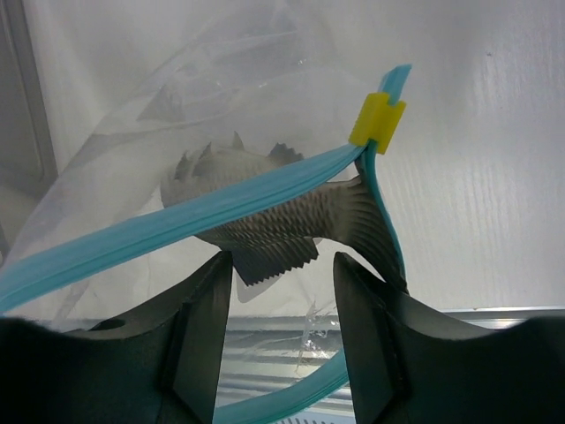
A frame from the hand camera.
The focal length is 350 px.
### Give me the fingertip distance to the grey scaly toy fish at (269, 242).
Distance is 1.5 cm.

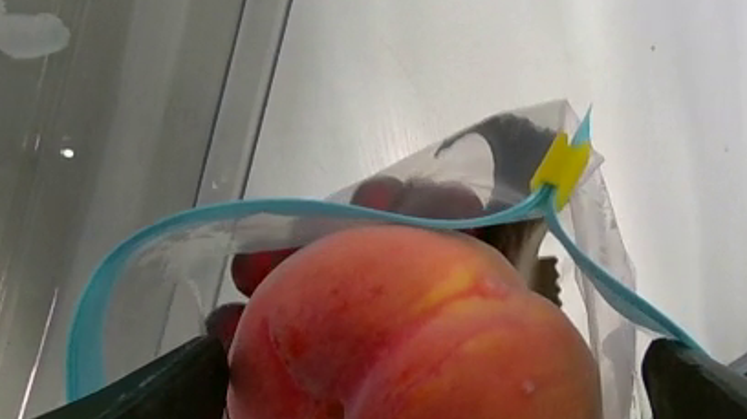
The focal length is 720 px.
### Give me the fingertip distance to the peach at (416, 408).
Distance is 2.8 cm.

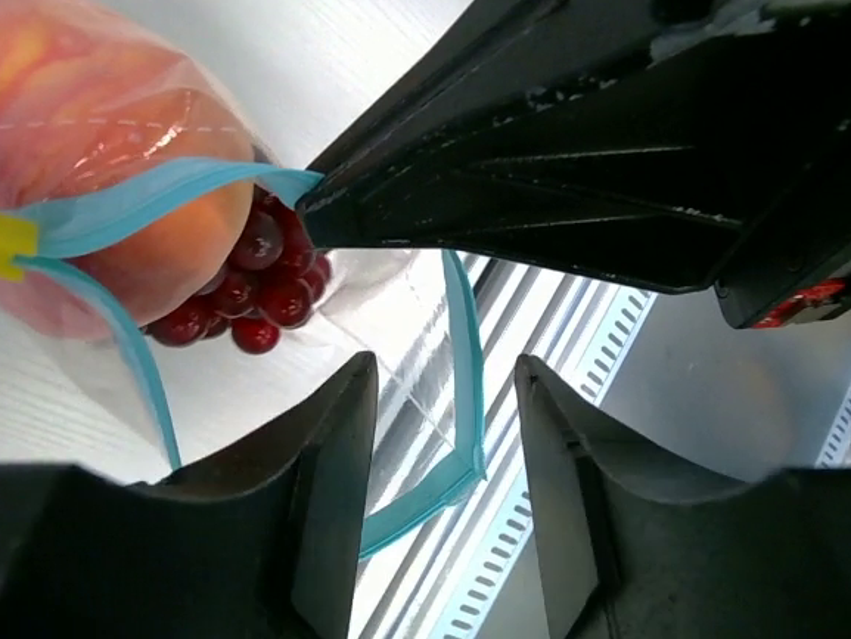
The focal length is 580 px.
### Give me the fingertip distance to the peach at (90, 102).
Distance is 9.8 cm.

